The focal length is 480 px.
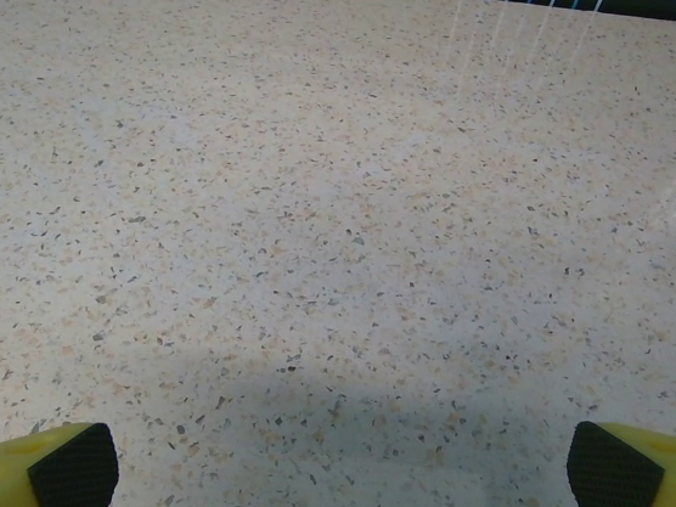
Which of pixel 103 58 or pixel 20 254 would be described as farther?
pixel 103 58

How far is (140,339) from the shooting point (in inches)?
7.01

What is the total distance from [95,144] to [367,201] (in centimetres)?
14.4

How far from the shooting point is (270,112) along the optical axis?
0.27 m

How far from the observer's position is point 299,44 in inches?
12.78

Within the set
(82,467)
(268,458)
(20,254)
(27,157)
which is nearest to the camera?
(82,467)

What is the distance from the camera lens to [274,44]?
322 millimetres

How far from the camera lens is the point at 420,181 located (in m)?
0.24

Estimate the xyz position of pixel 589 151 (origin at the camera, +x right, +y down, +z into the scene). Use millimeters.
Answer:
(143, -58, 272)

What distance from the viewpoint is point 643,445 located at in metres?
0.08

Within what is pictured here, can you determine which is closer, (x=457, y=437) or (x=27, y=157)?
(x=457, y=437)

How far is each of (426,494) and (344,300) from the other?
7.8 centimetres

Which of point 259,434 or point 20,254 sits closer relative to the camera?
point 259,434

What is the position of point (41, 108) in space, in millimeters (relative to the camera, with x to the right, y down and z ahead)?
(-164, -80, 263)

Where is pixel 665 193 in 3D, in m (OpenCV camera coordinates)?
(0.174, -0.032, 0.253)

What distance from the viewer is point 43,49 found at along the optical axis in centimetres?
30.1

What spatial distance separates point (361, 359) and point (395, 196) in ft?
0.30

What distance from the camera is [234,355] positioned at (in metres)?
0.18

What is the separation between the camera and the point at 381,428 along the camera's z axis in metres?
0.16

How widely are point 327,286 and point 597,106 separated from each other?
8.84 inches

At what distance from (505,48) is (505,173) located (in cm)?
13.9

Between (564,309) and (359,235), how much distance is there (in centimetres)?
9.4

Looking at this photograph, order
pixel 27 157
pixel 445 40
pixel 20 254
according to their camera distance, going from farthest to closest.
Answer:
pixel 445 40
pixel 27 157
pixel 20 254
